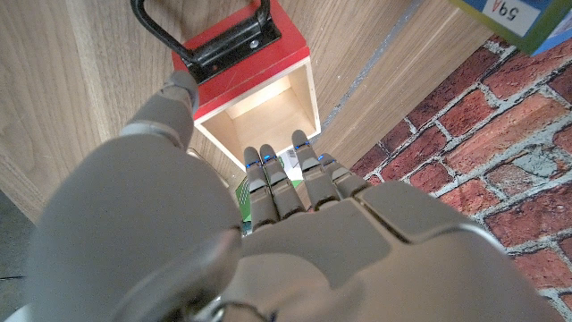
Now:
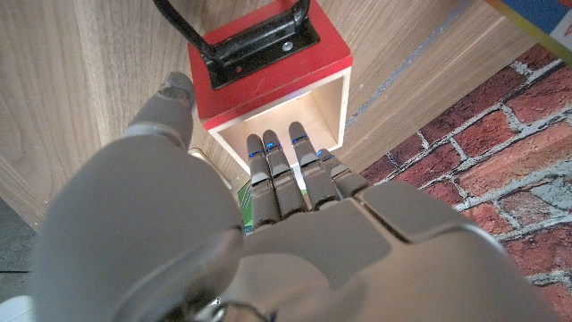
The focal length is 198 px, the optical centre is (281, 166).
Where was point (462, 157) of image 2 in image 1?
[448, 138]
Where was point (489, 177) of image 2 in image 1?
[474, 154]
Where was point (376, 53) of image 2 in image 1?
[347, 45]
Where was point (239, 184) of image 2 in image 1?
[236, 182]
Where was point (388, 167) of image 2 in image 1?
[380, 156]
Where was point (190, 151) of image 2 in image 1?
[187, 151]
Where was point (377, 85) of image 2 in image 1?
[354, 75]
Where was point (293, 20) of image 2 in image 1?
[257, 21]
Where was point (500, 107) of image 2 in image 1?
[478, 86]
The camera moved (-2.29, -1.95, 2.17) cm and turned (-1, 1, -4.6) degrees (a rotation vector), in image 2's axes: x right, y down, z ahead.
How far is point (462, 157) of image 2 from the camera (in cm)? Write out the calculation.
Match in image 1: (448, 138)
Lens distortion: small
Corrected for the turn = (448, 138) rotated by (1, -1, 4.6) degrees = (444, 148)
Parallax in x = 444 − 462 = -18 px
Pixels from centre = 444 − 281 = 163 px
Depth = (focal length × move right − pixels from centre × move ahead) / parallax = (198 × (-2.29) − 163 × 2.17) / (-18) = (-453.42 − 353.71) / (-18) = -807.13 / (-18) = 44.8 cm
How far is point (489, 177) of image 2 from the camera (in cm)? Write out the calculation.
Match in image 1: (474, 154)
Lens distortion: small
Corrected for the turn = (474, 154) rotated by (1, -1, 4.6) degrees = (468, 166)
Parallax in x = 468 − 489 = -21 px
Pixels from centre = 468 − 281 = 187 px
Depth = (focal length × move right − pixels from centre × move ahead) / parallax = (198 × (-2.29) − 187 × 2.17) / (-21) = (-453.42 − 405.79) / (-21) = -859.21 / (-21) = 40.9 cm
